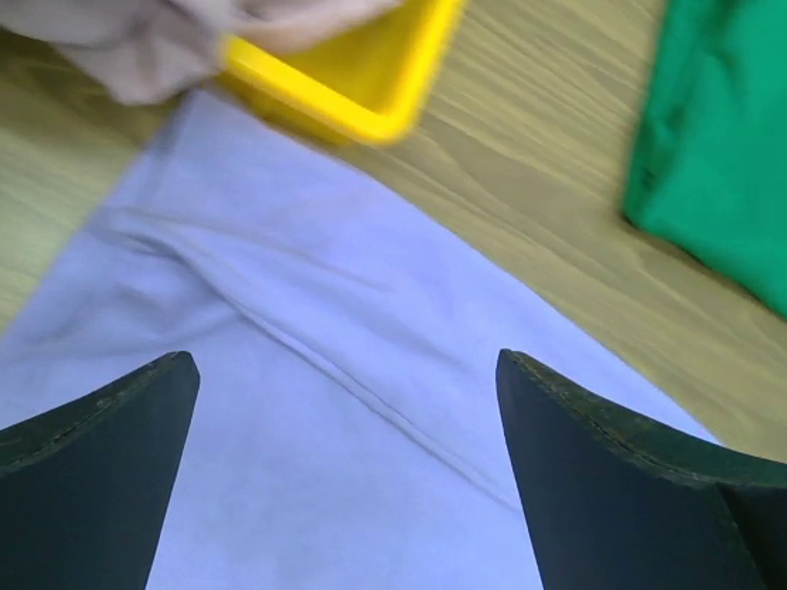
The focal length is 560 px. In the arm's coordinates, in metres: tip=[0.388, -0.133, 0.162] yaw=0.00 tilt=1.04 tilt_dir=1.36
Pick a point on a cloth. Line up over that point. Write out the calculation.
Cloth: at (346, 502)
Where the gripper would land: (264, 364)
Error right in the image ~ 0.044 m
Error up in the image ~ -0.073 m
Image right, in the arm's axes = (cos(yaw), sin(yaw)) = (cos(0.00), sin(0.00)) = (1.000, 0.000)
Image up, in the arm's axes = (-sin(yaw), cos(yaw)) = (0.000, 1.000)
Move = error right * image right + error up * image up = 0.044 * (1.000, 0.000) + (-0.073) * (0.000, 1.000) = (0.044, -0.073) m
Goal = tip + move = (0.388, -0.133) + (0.044, -0.073) = (0.432, -0.206) m
Length of the move = sqrt(0.044**2 + (-0.073)**2) = 0.085 m
Lined up before moving (within 0.02 m)? 0.085 >= 0.02, so no
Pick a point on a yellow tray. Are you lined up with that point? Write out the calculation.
Yellow tray: at (358, 88)
Where the gripper would land: (264, 364)
Error right in the image ~ 0.046 m
Error up in the image ~ 0.149 m
Image right, in the arm's axes = (cos(yaw), sin(yaw)) = (cos(0.00), sin(0.00)) = (1.000, 0.000)
Image up, in the arm's axes = (-sin(yaw), cos(yaw)) = (0.000, 1.000)
Move = error right * image right + error up * image up = 0.046 * (1.000, 0.000) + 0.149 * (0.000, 1.000) = (0.046, 0.149) m
Goal = tip + move = (0.388, -0.133) + (0.046, 0.149) = (0.434, 0.016) m
Length of the move = sqrt(0.046**2 + 0.149**2) = 0.156 m
Lined up (within 0.02 m)? 0.156 >= 0.02, so no
